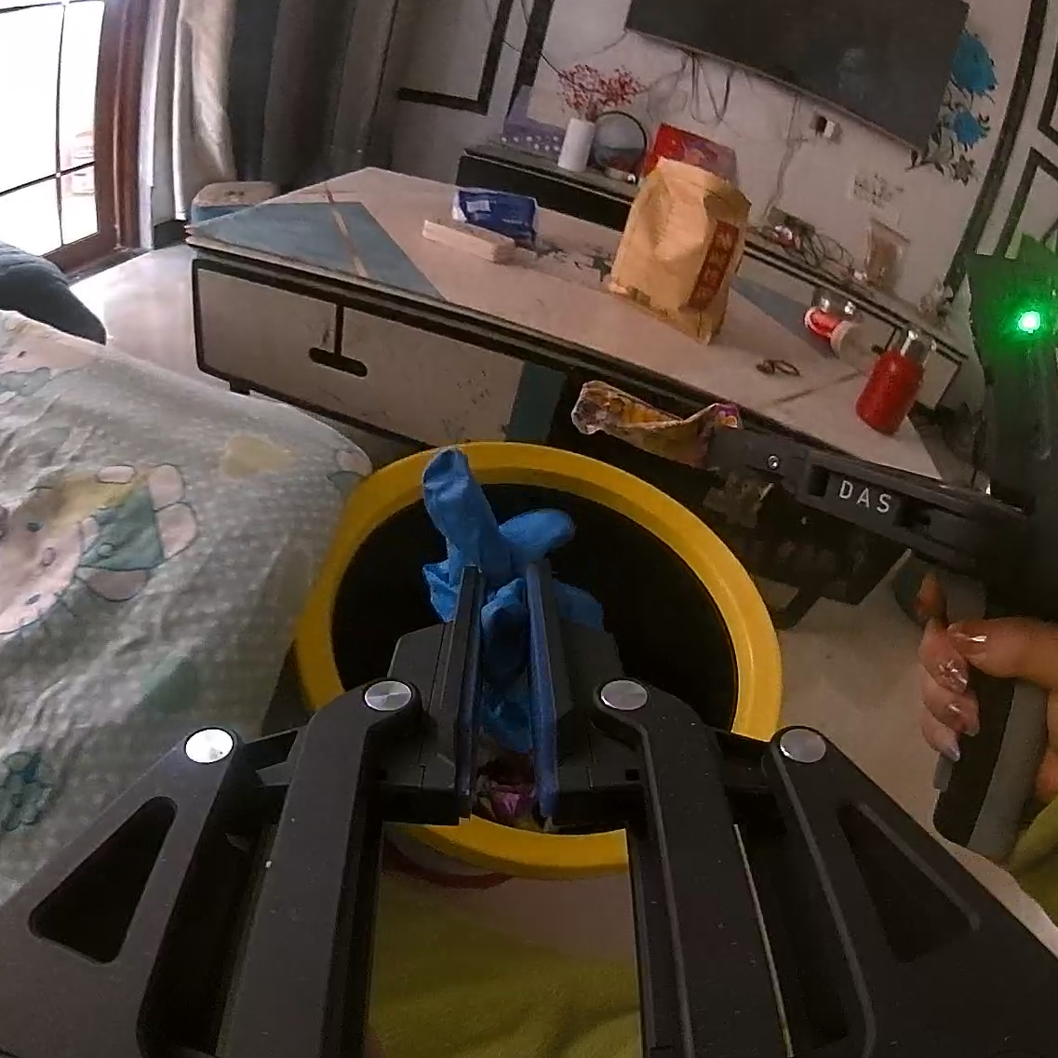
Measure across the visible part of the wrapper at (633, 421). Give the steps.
Actual size ≈ 6.6 cm
Opposite edges: (572, 410), (712, 435)
Apparent size = sqrt((712 - 572)^2 + (435 - 410)^2) = 142 px
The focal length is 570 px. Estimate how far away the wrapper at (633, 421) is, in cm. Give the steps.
Distance = focal length * actual size / apparent size = 570 * 6.6 / 142 = 26.5 cm
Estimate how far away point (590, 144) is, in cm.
186.6
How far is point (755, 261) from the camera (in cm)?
169.2
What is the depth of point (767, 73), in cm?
160.3
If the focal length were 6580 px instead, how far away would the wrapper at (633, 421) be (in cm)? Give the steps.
Distance = focal length * actual size / apparent size = 6580 * 6.6 / 142 = 305.8 cm
